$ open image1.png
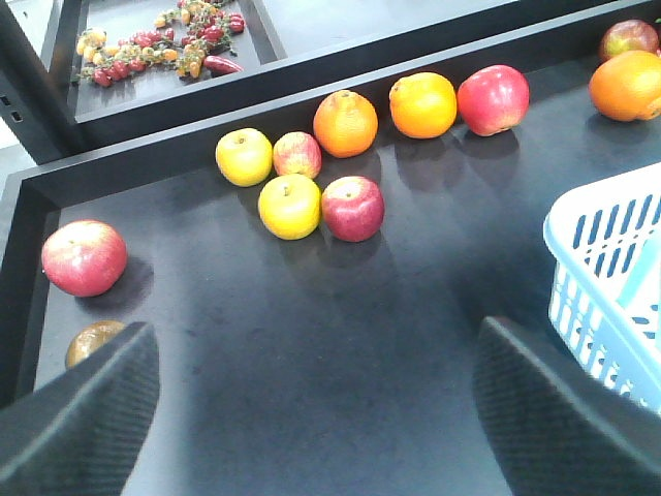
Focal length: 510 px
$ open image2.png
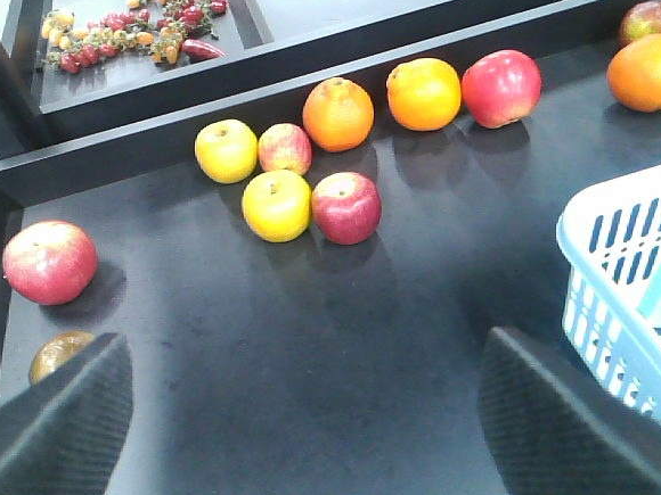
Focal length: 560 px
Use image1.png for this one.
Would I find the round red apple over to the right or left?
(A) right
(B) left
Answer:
B
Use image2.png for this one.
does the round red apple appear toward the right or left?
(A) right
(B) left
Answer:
B
